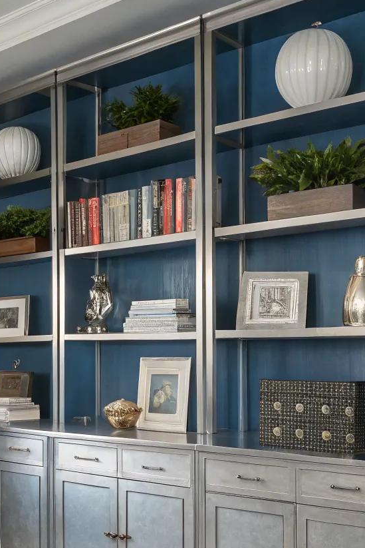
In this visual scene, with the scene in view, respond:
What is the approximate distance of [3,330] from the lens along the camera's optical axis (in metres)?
4.73

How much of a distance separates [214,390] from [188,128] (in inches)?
53.9

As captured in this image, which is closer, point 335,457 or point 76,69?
point 335,457

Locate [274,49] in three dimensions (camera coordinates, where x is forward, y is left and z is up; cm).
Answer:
(378, -41, 100)

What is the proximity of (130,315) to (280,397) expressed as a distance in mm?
1031

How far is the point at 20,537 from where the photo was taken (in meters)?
4.01

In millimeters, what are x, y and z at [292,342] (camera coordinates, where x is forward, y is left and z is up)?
(3599, -493, -309)

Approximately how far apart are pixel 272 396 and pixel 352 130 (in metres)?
1.19

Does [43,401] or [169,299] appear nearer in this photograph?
[169,299]

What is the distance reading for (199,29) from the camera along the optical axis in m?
3.67

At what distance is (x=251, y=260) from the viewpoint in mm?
3762

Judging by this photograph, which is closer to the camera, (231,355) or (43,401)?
(231,355)

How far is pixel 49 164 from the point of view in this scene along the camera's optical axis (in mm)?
4689

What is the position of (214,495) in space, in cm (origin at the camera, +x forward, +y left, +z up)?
(322, -13, -91)

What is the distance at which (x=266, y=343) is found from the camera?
368cm

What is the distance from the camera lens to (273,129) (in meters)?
3.56

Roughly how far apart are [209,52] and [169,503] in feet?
6.48

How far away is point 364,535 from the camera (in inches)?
110

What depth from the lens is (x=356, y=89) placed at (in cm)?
351

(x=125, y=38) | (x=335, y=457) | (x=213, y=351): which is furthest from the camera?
(x=125, y=38)

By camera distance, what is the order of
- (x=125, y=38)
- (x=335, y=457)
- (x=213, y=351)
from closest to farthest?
(x=335, y=457), (x=213, y=351), (x=125, y=38)

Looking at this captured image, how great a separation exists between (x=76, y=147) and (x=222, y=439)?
79.2 inches

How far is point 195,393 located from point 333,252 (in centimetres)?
98
